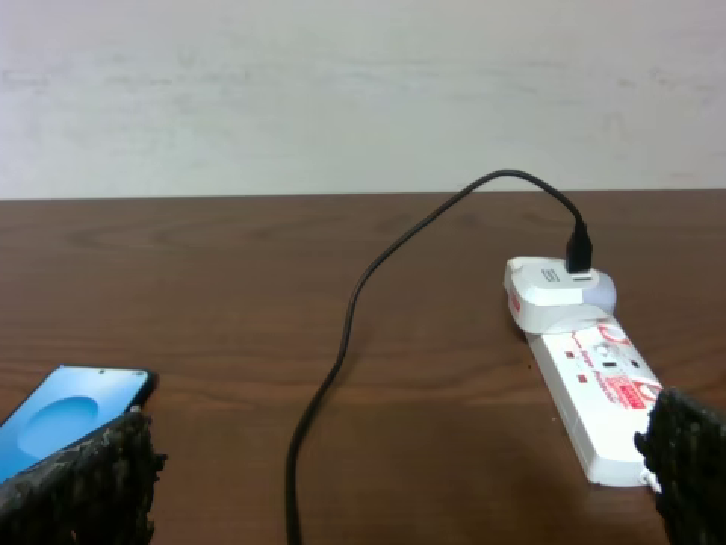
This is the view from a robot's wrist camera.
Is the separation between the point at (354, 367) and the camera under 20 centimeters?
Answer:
no
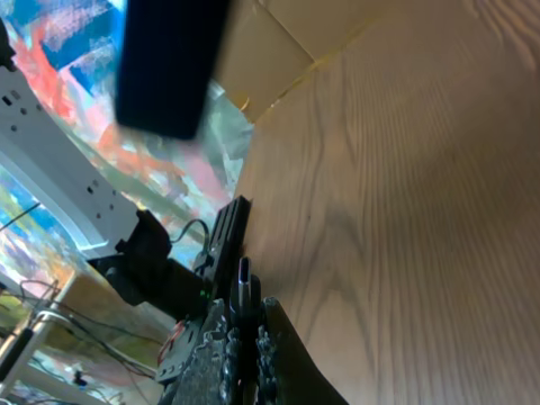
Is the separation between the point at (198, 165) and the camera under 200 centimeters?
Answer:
yes
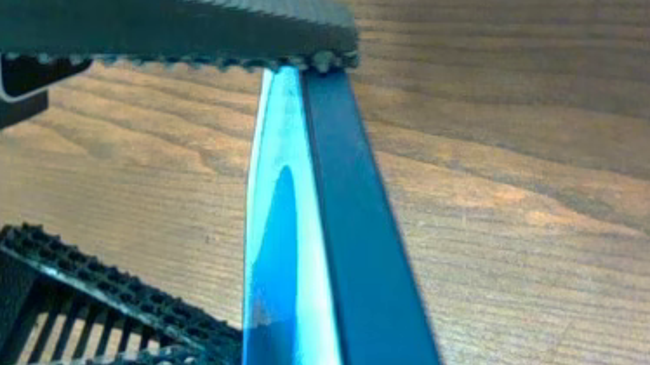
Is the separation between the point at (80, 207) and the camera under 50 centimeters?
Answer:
yes
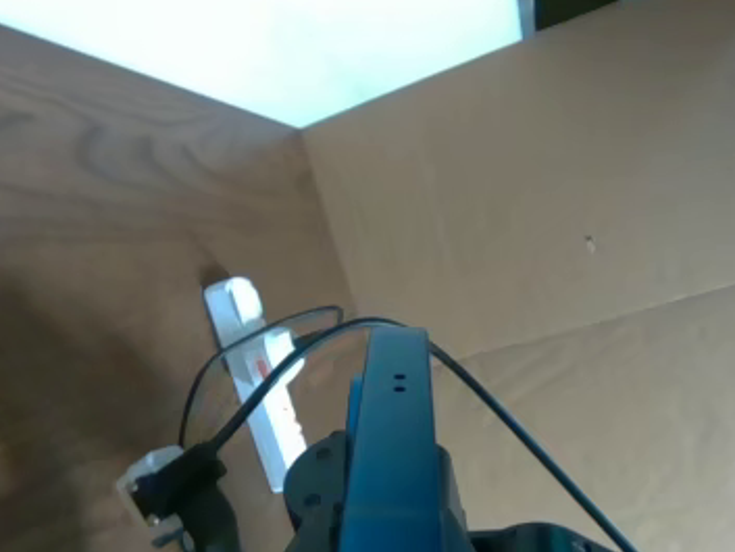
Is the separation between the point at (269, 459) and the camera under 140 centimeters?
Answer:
yes
